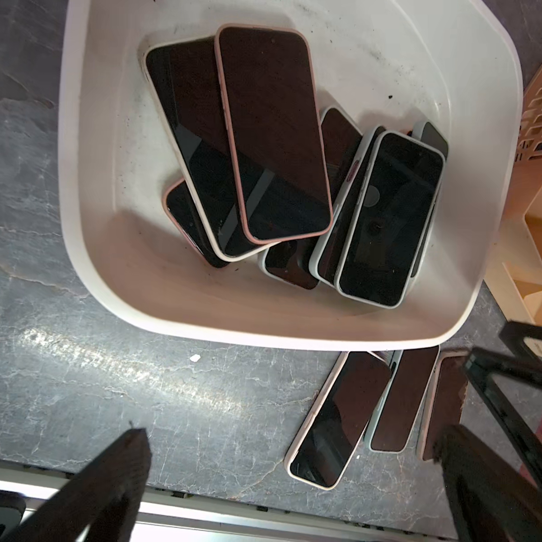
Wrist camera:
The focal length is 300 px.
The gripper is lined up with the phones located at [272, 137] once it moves 1.7 centimeters left and 6.8 centimeters up.
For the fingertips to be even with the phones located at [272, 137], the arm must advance 18.1 centimeters.
